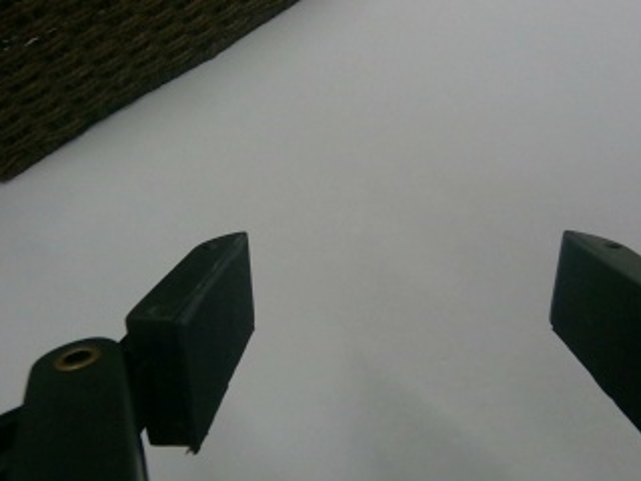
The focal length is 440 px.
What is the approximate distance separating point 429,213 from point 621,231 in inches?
3.71

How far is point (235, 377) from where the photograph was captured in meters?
0.207

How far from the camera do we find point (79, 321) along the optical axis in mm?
249

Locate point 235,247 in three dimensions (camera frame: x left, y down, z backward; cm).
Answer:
(1.8, 0.1, -9.6)

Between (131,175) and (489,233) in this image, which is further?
(131,175)

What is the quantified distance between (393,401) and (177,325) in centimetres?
13.5

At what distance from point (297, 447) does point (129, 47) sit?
1.007ft

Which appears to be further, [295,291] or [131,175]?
[131,175]

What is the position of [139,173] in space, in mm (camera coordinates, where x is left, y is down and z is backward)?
(123, -46, -310)

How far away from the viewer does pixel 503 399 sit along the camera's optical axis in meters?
0.170

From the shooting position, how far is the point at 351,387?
190mm

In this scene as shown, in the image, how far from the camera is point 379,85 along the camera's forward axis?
0.306 metres

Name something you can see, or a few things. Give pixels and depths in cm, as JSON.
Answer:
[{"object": "table", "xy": [439, 129], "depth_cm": 26.7}]

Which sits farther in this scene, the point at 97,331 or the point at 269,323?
the point at 97,331

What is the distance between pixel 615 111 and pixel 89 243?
329 millimetres

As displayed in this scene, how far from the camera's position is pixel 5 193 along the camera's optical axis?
0.330m

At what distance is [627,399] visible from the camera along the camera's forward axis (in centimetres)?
7.4

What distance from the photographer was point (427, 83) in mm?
295
